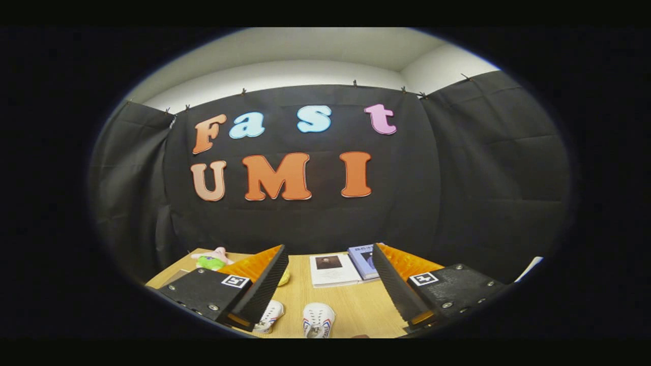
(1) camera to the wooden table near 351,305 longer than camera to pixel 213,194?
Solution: No
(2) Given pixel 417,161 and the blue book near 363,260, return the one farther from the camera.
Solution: pixel 417,161
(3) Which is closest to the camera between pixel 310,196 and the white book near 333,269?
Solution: white book near 333,269
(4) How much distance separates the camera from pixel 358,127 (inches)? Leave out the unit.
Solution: 36.3
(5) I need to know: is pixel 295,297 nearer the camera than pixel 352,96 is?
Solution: Yes
